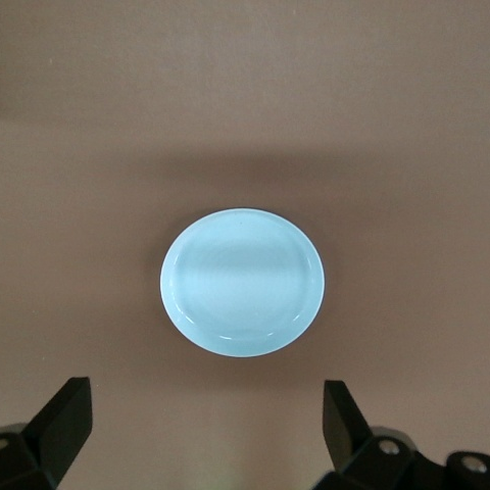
How wide does the plate measure?

18.5 centimeters

camera to the plate distance pls

45.9 centimeters

